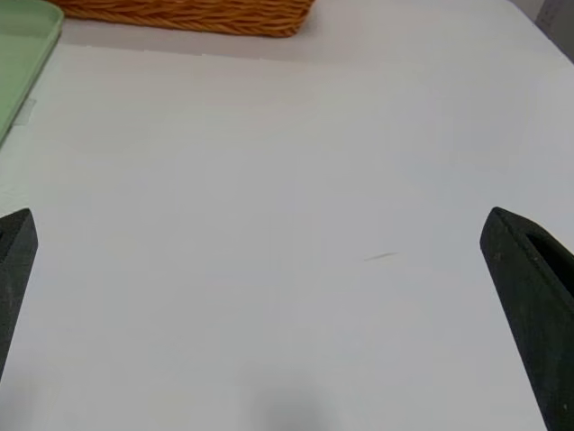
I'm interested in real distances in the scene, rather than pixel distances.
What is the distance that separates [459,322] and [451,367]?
2.6 centimetres

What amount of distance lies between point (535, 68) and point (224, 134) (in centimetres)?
27.5

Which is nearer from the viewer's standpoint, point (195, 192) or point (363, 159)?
point (195, 192)

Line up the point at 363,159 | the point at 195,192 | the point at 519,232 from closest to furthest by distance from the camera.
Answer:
the point at 519,232 < the point at 195,192 < the point at 363,159

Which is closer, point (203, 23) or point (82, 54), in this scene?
point (82, 54)

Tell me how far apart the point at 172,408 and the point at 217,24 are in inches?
12.92

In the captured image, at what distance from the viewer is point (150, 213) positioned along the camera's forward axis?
0.28 m

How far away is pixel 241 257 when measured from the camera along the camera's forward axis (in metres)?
0.26

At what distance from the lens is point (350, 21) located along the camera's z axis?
50.7 centimetres

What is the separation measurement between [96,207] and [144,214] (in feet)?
0.08

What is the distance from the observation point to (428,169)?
344 mm

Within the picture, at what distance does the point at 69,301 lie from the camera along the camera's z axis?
22.5 centimetres

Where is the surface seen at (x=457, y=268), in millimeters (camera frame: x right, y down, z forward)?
(77, 25, 282)

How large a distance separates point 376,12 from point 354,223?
303 millimetres

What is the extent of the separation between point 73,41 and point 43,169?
0.509 ft

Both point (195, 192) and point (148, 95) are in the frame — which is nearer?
point (195, 192)

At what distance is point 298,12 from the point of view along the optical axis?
0.45 m

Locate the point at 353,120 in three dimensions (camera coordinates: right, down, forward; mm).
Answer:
(39, -58, 376)

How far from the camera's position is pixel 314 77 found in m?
0.41

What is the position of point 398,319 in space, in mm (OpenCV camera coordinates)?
(45, 44, 250)

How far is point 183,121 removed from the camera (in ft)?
1.13

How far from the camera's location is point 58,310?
22.1 centimetres

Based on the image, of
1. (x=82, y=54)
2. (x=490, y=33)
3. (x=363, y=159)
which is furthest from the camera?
(x=490, y=33)
